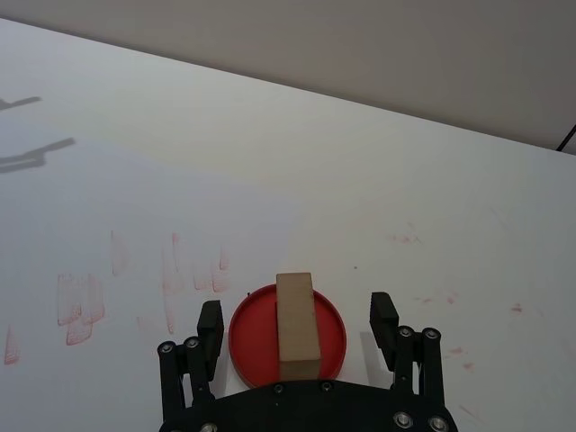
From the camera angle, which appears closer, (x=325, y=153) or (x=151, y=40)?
(x=325, y=153)

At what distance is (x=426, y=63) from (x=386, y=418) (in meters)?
0.357

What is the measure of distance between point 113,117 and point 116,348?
23.0 cm

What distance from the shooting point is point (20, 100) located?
1.103ft

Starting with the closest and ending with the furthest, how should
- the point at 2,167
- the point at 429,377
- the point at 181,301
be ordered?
the point at 429,377
the point at 181,301
the point at 2,167

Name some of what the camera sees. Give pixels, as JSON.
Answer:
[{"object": "small block stamp", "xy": [297, 319]}]

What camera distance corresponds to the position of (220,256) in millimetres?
238

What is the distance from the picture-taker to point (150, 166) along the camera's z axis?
0.290 meters

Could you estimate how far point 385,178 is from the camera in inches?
12.31

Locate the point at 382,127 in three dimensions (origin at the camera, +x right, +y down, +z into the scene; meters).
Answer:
(0.096, -0.093, 0.368)

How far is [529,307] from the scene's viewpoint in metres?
0.237

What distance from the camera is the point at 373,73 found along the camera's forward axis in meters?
0.383

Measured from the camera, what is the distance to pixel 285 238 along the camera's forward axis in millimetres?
255

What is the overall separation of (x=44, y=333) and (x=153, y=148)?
0.552ft

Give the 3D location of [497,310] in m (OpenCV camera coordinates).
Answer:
(0.138, 0.062, 0.233)

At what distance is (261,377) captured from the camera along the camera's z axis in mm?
177

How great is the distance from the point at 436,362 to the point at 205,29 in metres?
0.405

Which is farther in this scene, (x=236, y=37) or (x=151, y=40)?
(x=151, y=40)
